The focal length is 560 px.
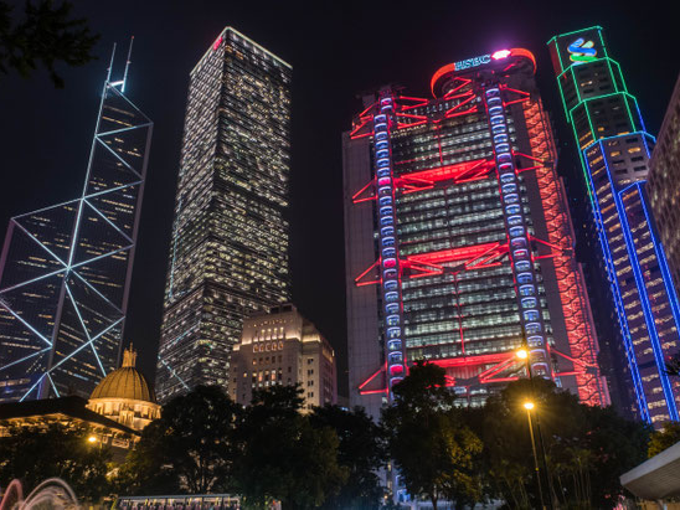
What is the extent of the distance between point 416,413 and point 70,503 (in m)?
34.5

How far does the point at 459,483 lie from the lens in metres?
52.8

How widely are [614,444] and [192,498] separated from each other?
43.8 metres

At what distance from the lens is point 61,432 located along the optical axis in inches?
2177

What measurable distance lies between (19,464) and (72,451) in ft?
15.0

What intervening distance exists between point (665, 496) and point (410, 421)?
35420 millimetres

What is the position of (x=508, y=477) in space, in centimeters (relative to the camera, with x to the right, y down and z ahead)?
(1488, 1969, 4981)

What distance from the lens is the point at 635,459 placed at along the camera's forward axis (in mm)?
59810

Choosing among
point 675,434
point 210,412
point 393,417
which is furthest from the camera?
point 210,412

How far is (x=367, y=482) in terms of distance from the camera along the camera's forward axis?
77915 mm

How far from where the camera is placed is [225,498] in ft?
168

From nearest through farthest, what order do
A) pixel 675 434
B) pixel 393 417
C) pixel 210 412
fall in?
pixel 675 434, pixel 393 417, pixel 210 412

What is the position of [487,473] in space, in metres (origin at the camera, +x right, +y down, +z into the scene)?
(15.11, 22.48, 57.79)

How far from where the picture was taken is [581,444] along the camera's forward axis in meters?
62.2

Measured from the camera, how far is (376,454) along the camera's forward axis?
7813cm

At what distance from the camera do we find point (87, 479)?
53307 mm

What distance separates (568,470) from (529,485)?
316 inches

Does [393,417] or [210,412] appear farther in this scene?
[210,412]

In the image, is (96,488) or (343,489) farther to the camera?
(343,489)

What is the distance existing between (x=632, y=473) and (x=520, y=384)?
40.6m

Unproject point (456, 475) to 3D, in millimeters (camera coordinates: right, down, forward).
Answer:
(10978, 20938, 53164)

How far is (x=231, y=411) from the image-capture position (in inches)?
2833

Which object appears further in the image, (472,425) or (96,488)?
(472,425)
